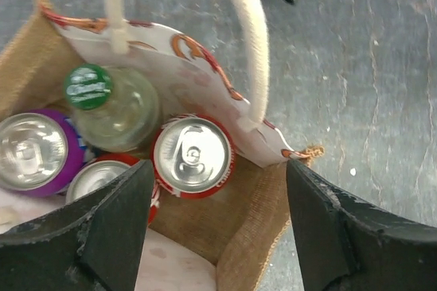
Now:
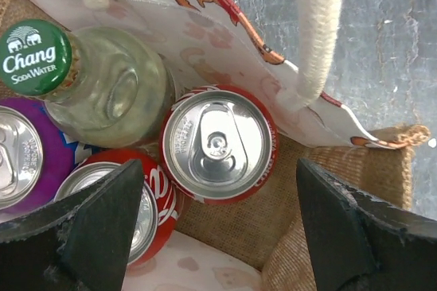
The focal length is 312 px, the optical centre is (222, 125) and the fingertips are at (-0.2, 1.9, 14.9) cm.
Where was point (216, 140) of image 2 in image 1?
[192, 152]
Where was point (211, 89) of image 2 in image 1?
[191, 116]
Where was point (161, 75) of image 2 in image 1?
[156, 103]
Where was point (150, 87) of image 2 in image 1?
[150, 111]
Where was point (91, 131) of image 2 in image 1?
[108, 138]
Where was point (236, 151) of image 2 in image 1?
[205, 160]
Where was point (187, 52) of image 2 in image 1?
[175, 87]
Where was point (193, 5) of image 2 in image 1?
[186, 57]
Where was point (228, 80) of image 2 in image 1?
[204, 110]
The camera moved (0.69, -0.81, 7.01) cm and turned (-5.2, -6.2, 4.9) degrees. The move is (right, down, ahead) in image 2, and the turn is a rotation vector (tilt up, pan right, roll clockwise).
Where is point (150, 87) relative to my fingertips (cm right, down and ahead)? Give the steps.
In image 1: (150, 111)
Lens distortion: small
With the camera's turn undone = (150, 111) rotated by (5.2, 6.2, -4.9) degrees = (182, 88)
Shift in x = 182 - 150 = 32 px
Pixels from centre = 182 - 222 = -40 px
Depth = (focal length * move right - pixels from centre * move ahead) / shift = (312 * 0.69 - (-40) * 7.01) / 32 = (215.28 - (-280.4)) / 32 = 495.68 / 32 = 15.5 cm
Right of the camera = (x - centre x) * depth / focal length = (150 - 222) * 15.5 / 312 = -3.6 cm
Down from the camera = (y - centre y) * depth / focal length = (87 - 125) * 15.5 / 312 = -1.9 cm
Offset = (right, down, depth) - fingertips = (-3.6, -1.9, 15.5) - (-0.2, 1.9, 14.9) = (-3.4, -3.8, 0.6) cm
Would the fingertips close on that exact spot? no
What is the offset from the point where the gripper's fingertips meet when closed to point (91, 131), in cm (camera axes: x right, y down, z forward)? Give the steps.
In image 1: (108, 138)
Lens distortion: small
With the camera's turn undone = (108, 138) rotated by (5.2, 6.2, -4.9) degrees = (145, 118)
Shift in x = 145 - 91 = 54 px
Pixels from centre = 145 - 222 = -77 px
Depth = (focal length * move right - pixels from centre * move ahead) / shift = (312 * 0.69 - (-77) * 7.01) / 54 = (215.28 - (-539.77)) / 54 = 755.05 / 54 = 14.0 cm
Right of the camera = (x - centre x) * depth / focal length = (91 - 222) * 14.0 / 312 = -5.9 cm
Down from the camera = (y - centre y) * depth / focal length = (131 - 125) * 14.0 / 312 = 0.3 cm
Offset = (right, down, depth) - fingertips = (-5.9, 0.3, 14.0) - (-0.2, 1.9, 14.9) = (-5.7, -1.6, -0.9) cm
Would the fingertips close on that exact spot? no
